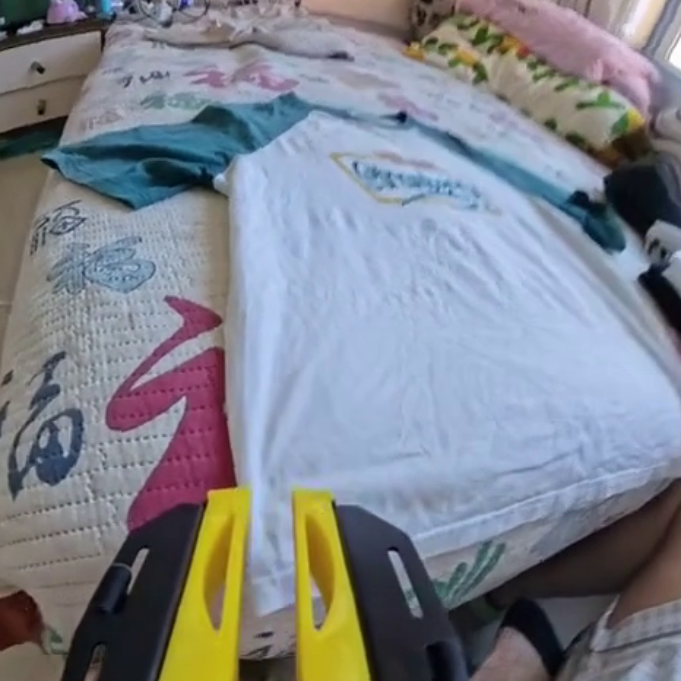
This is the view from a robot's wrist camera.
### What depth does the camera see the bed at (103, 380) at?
22.5 centimetres

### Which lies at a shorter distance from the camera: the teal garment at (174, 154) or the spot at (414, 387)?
the spot at (414, 387)

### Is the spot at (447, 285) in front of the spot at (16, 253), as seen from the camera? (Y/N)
Y

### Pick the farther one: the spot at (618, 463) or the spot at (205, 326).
the spot at (618, 463)

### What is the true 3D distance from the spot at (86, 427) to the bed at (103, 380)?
3.4 centimetres

